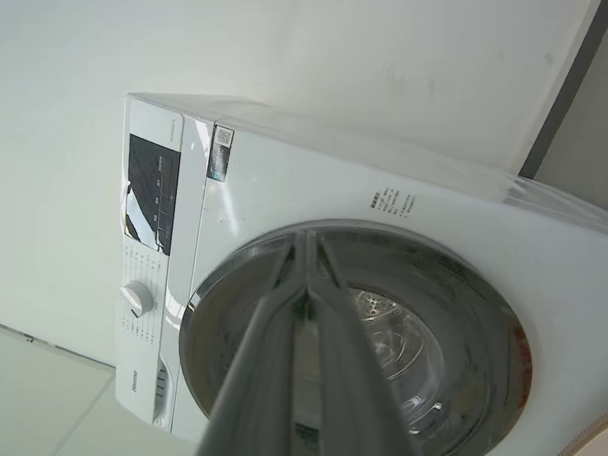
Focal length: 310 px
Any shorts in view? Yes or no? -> no
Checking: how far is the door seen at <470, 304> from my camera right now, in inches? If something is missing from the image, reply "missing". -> around 14.5in
